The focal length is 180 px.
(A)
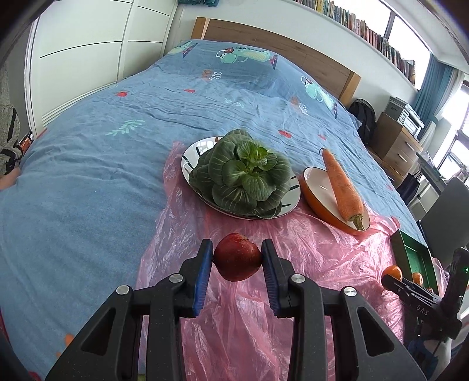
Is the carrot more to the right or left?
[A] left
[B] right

[B] right

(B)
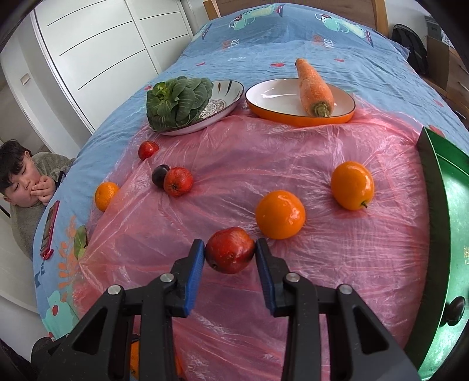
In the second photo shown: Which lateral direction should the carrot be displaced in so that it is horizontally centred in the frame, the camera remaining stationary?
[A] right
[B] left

[B] left

